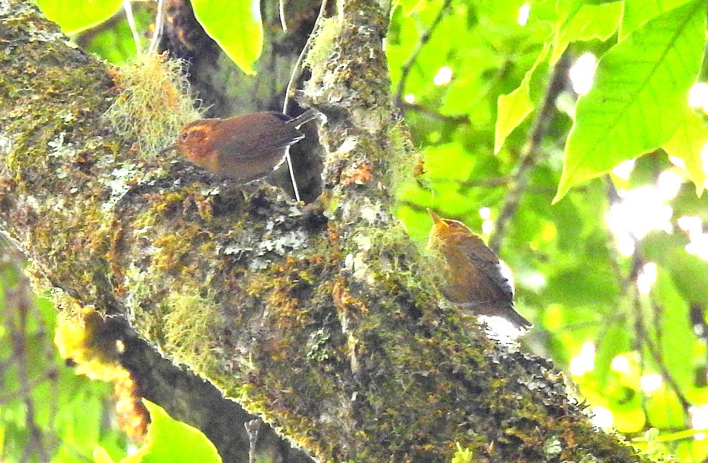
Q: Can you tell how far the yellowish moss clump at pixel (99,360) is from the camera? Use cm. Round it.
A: 79
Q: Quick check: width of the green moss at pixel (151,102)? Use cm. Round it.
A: 7
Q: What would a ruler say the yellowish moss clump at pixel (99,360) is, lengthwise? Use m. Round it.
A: 0.12
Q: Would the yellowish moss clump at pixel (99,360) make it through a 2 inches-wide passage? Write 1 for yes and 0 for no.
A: 1
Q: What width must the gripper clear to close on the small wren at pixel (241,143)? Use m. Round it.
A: 0.04
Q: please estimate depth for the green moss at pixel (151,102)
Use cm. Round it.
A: 72
